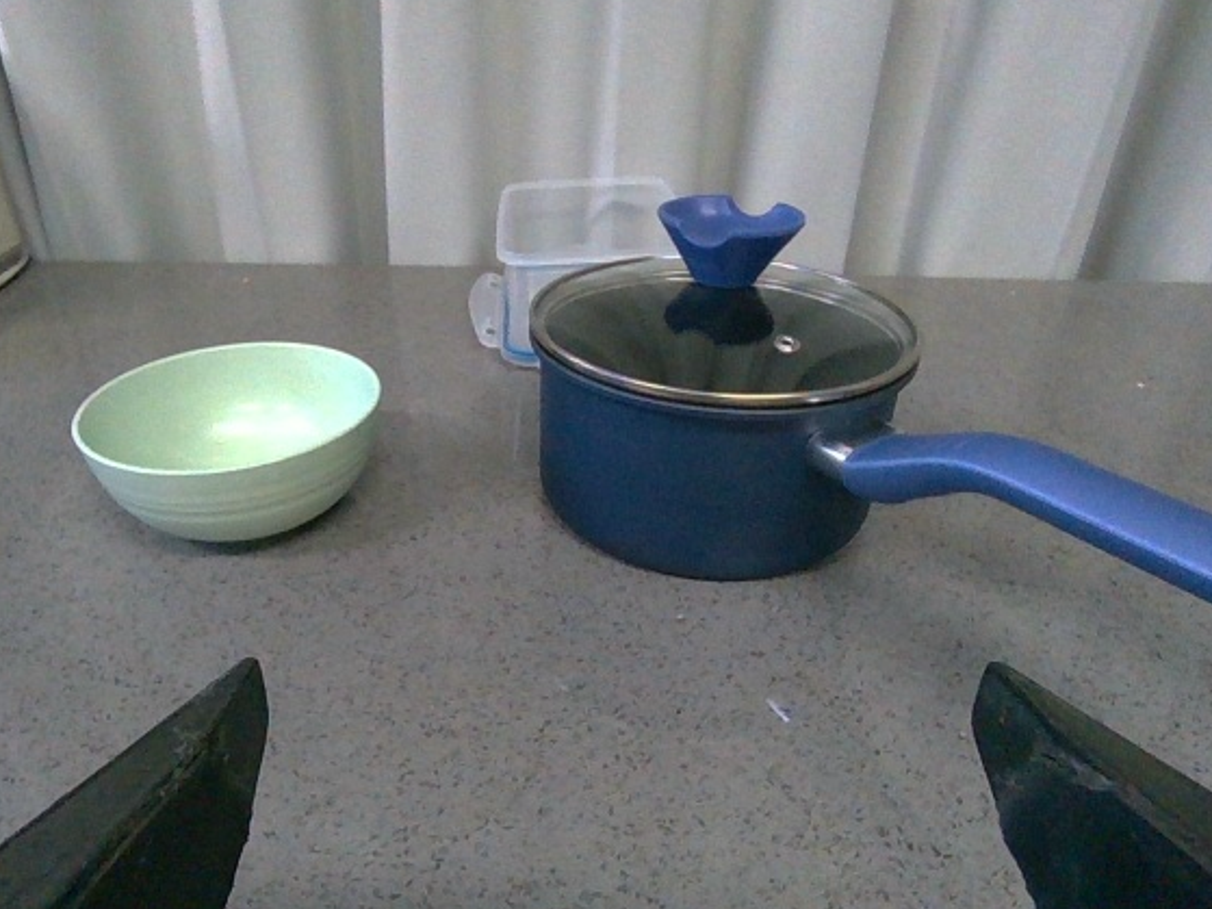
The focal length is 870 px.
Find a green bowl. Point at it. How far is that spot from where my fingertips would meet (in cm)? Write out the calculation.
Where the fingertips would meet: pixel (600, 684), depth ≈ 10.0 cm
Green bowl: pixel (239, 441), depth ≈ 44.1 cm
Ahead = object depth - fingertip depth = 44.1 - 10.0 = 34.1 cm
Right of the fingertips ≈ -15.7 cm
Down from the fingertips ≈ -4.8 cm
Straight-line distance = √(ahead² + right² + down²) = √(34.1² + (-15.7)² + (-4.8)²) = 37.8 cm
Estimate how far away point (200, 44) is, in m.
0.66
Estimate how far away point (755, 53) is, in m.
0.67
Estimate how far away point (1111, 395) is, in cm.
53.3
